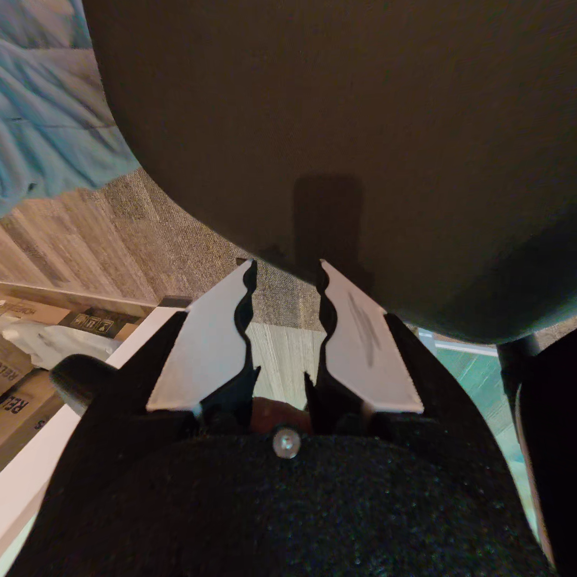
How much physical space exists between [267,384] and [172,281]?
35.48 inches

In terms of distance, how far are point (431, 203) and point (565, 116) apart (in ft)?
0.265

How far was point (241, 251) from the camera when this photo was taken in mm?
887

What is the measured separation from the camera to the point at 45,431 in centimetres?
77.4

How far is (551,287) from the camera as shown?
0.171m

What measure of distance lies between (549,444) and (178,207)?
96.7 cm

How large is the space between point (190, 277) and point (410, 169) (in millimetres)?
1079

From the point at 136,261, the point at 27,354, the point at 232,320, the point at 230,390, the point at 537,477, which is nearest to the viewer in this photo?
the point at 230,390

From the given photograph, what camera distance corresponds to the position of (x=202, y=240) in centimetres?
91.0

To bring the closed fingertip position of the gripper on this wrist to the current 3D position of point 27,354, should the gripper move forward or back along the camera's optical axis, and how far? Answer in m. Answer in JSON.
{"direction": "forward", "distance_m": 1.405}

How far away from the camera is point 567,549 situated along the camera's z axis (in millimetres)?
145

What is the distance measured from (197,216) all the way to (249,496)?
0.211 m

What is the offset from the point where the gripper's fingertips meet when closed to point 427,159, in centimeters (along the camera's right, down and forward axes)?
(6.1, -4.3, -4.5)

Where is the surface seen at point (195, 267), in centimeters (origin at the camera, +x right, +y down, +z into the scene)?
(-39.2, -8.8, 102.0)

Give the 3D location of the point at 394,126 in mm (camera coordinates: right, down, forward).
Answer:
(46, -71, 105)

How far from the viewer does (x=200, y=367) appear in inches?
2.84

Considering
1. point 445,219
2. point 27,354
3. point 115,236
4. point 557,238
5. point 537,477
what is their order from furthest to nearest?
point 27,354
point 115,236
point 537,477
point 557,238
point 445,219

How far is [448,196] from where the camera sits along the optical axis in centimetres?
13.3

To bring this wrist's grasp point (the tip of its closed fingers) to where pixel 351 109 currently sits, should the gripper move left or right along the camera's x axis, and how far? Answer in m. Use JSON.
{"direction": "right", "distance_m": 0.027}

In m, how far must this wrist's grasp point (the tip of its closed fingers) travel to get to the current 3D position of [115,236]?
1.160

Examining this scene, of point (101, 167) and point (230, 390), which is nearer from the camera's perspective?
point (230, 390)

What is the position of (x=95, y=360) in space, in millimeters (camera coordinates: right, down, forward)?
(-99, 37, 124)

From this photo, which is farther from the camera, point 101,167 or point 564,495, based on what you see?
point 101,167

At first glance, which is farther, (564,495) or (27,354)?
(27,354)

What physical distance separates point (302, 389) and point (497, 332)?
1.421 metres

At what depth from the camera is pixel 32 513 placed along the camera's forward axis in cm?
61.5

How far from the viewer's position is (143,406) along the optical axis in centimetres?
6.2
